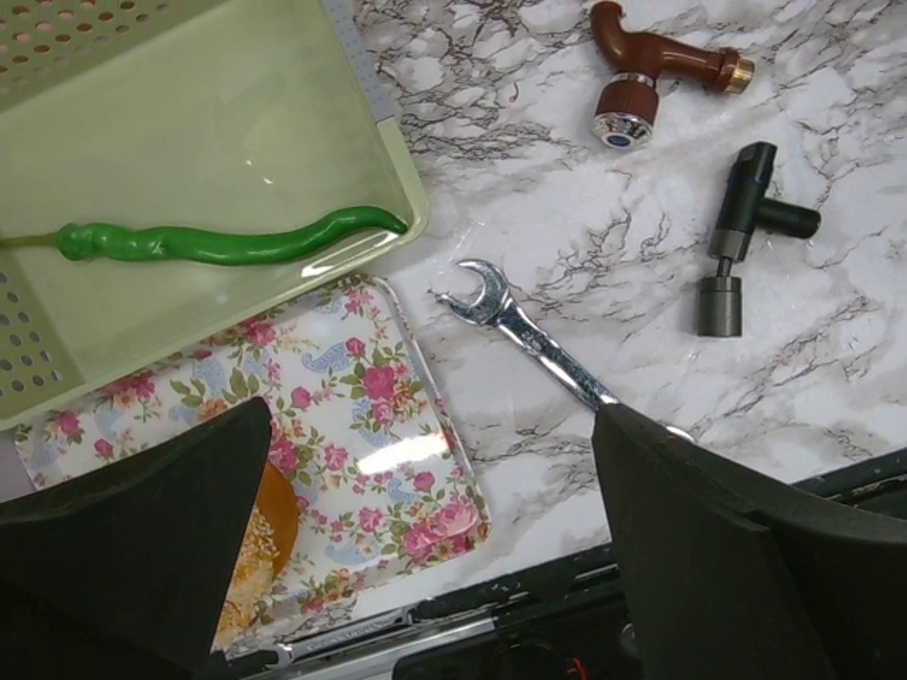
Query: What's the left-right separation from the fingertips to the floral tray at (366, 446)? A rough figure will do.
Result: Left: 6cm.
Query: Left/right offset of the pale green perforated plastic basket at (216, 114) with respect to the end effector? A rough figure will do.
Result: Left: 16cm.
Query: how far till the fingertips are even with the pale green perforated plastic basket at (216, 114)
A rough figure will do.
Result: 28cm.
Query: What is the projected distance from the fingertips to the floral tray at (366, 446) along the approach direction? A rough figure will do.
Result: 12cm.
